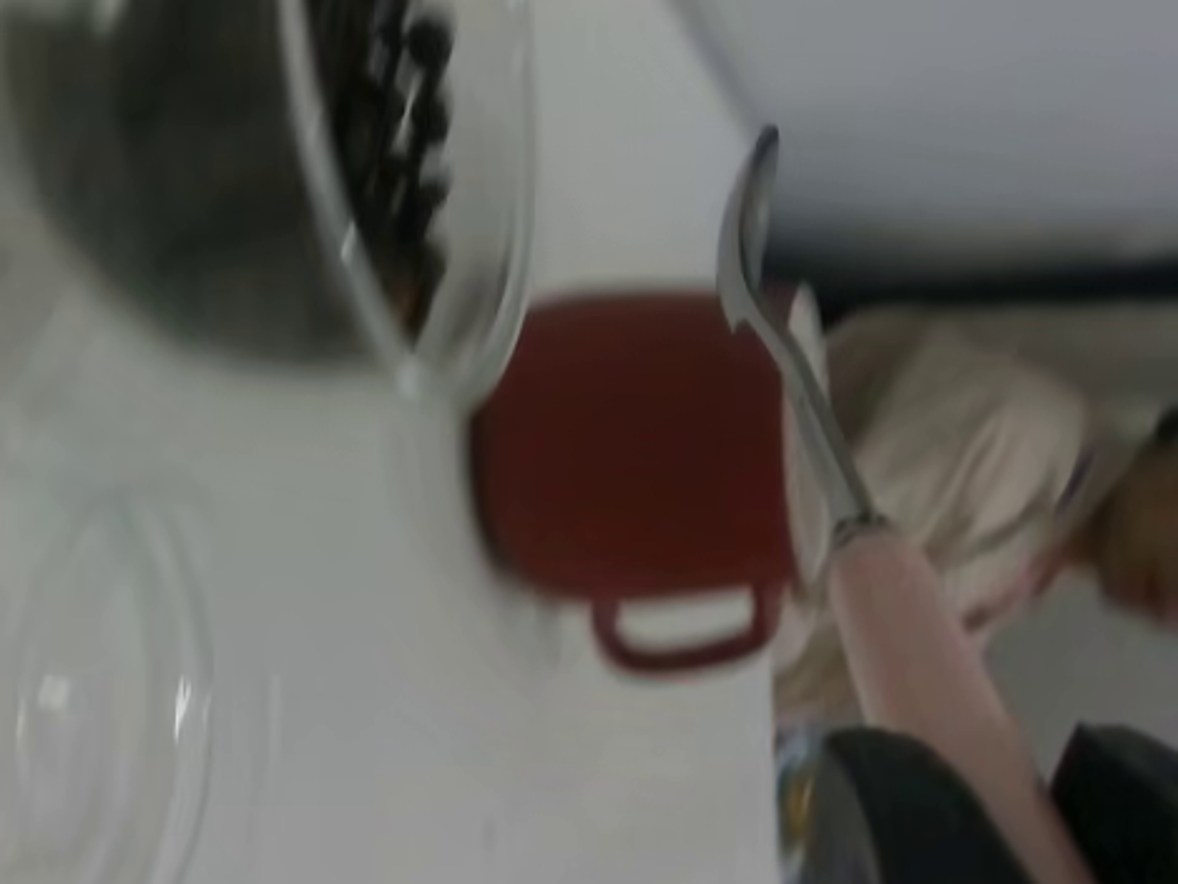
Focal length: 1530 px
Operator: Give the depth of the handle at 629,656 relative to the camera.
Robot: It's roughly 473 mm from the lens.
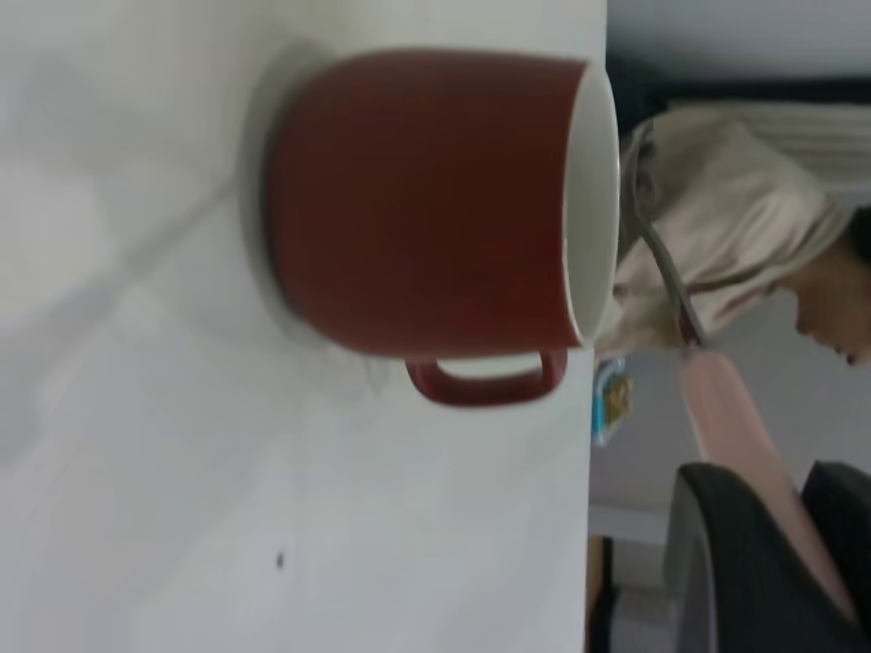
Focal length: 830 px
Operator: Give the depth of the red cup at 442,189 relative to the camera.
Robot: It's roughly 204 mm from the lens.
